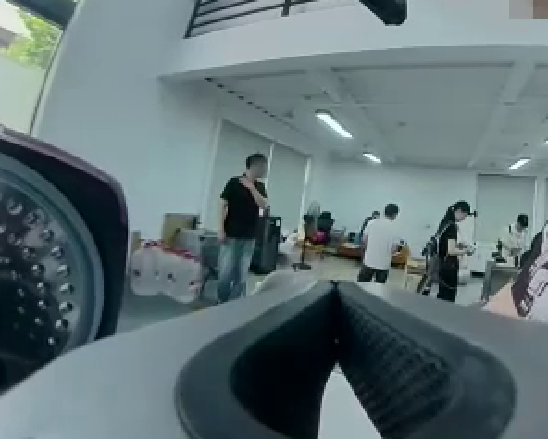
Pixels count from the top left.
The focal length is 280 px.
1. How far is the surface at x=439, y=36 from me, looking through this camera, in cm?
about 144 cm
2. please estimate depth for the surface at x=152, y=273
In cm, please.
about 281 cm
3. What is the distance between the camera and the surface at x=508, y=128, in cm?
about 292 cm
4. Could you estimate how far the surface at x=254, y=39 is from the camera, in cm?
about 228 cm
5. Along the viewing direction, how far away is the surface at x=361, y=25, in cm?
about 173 cm
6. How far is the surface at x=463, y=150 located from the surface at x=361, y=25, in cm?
about 380 cm
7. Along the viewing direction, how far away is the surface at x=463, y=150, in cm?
about 427 cm
